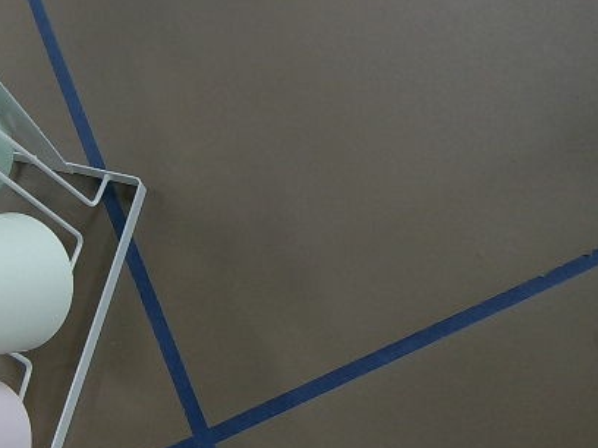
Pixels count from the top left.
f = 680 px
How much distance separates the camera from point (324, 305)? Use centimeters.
43.6 centimeters.
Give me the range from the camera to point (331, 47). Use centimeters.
50.3 centimeters.
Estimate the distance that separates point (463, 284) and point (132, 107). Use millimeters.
263 millimeters.
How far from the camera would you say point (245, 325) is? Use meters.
0.433 meters.
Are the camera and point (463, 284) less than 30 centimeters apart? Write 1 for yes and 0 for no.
0
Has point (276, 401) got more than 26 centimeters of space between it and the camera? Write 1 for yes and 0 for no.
1
